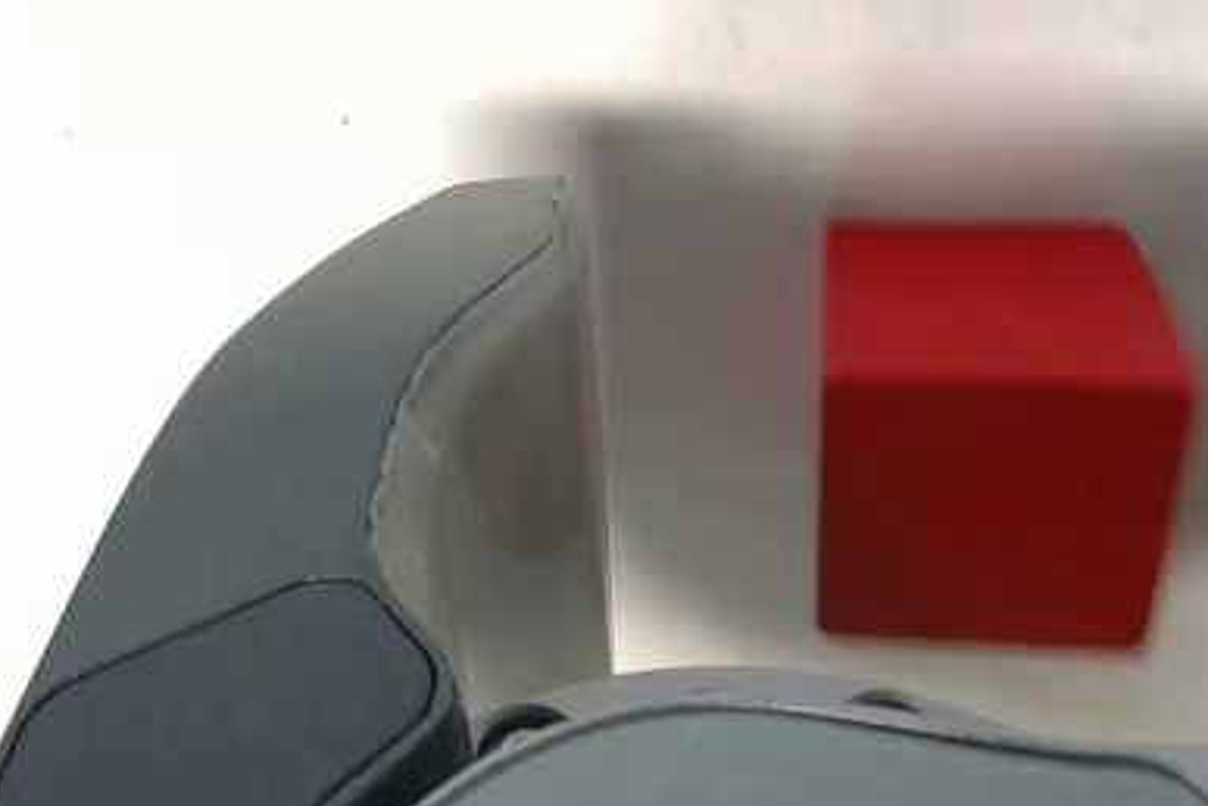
**Tell me the distance from the camera to the red cube seen at (1003, 363). Report lengths in inches. Round it. Answer in JSON.**
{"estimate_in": 5}

**Check whether the width of the red cube seen at (1003, 363) is under 1in. Answer in JSON.**
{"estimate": false}

